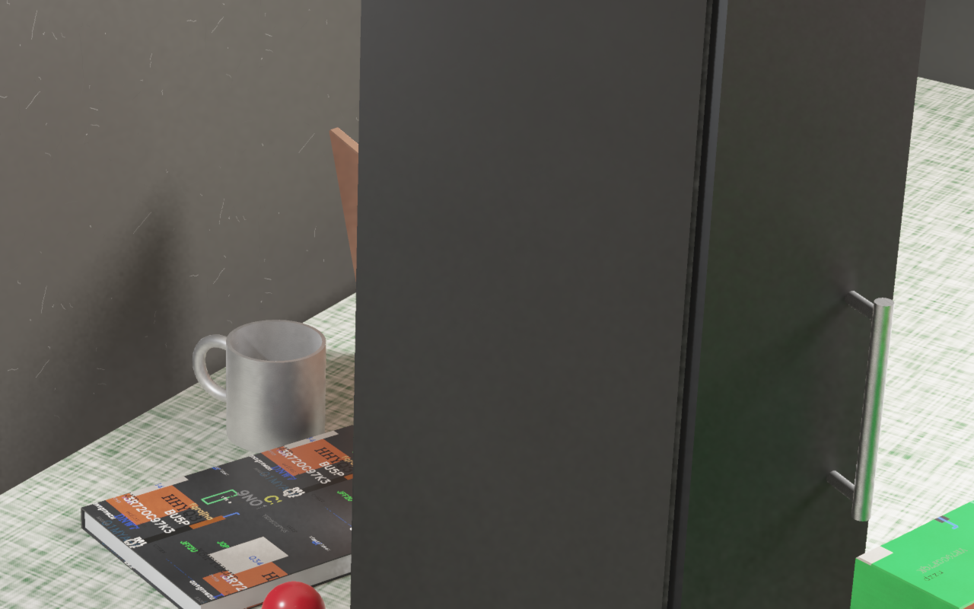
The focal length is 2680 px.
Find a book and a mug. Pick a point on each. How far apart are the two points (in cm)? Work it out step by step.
Book: at (237, 525), depth ≈ 187.8 cm
Mug: at (268, 382), depth ≈ 198.7 cm
Offset in the image plane ≈ 9.8 cm
Depth offset = 198.7 − 187.8 = 10.9 cm
Straight-line distance = √(offset in the image plane² + depth offset²) = √(9.8² + 10.9²) = 14.7 cm
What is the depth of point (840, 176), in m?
1.430
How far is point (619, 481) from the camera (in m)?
1.487
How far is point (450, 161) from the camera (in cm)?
145.8
